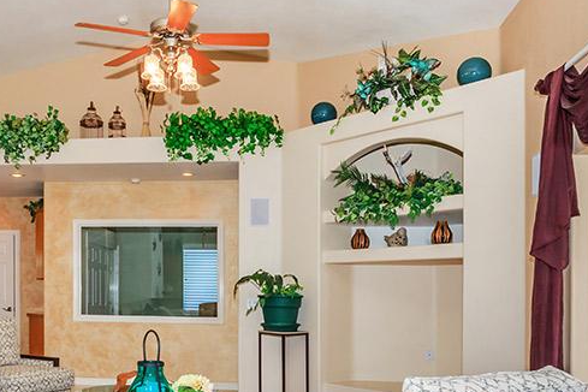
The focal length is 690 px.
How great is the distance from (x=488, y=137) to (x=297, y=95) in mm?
2450

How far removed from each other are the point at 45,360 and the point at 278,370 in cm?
227

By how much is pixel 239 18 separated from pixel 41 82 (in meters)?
2.72

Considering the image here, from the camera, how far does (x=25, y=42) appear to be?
6.81m

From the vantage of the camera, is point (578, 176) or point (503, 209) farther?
point (503, 209)

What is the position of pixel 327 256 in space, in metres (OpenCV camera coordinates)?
(0.28, 0.57, 6.38)

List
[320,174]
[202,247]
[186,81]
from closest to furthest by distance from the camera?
[186,81] < [320,174] < [202,247]

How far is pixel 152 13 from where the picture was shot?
6.47m

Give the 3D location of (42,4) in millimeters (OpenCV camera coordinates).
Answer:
(-2221, -1668, 6062)

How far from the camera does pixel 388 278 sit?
694 cm

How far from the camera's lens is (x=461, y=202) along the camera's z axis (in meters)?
5.55

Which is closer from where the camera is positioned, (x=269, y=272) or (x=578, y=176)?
(x=578, y=176)

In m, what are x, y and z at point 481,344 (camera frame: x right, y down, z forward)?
(1.37, 1.13, 5.30)

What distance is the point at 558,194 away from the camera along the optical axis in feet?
13.5

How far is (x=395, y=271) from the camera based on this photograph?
6943 millimetres

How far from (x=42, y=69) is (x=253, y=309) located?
366 centimetres

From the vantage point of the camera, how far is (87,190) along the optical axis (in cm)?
779

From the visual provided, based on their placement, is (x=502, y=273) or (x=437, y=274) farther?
(x=437, y=274)

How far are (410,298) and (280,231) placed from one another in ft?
4.70

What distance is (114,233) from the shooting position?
778 cm

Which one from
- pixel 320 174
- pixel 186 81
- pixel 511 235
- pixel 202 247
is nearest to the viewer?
pixel 186 81

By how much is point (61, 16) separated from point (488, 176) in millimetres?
3977

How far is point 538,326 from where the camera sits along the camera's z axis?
4.24 meters
